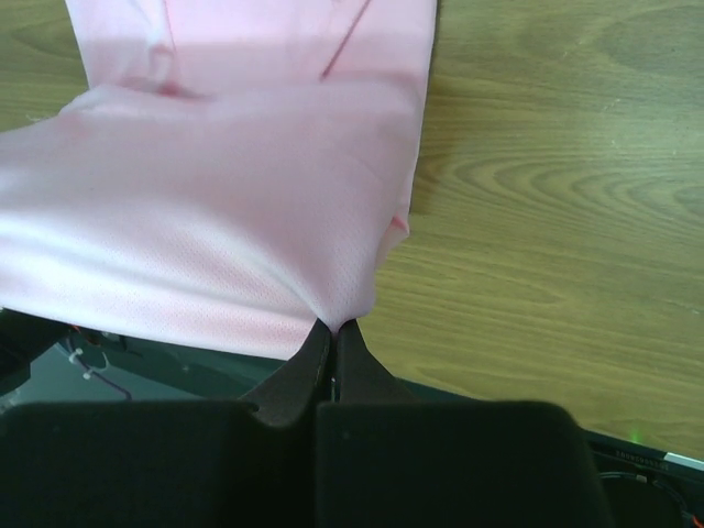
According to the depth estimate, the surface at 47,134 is 9 inches from the camera.
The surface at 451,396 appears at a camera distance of 14 inches.
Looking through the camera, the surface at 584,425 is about 12 inches away.
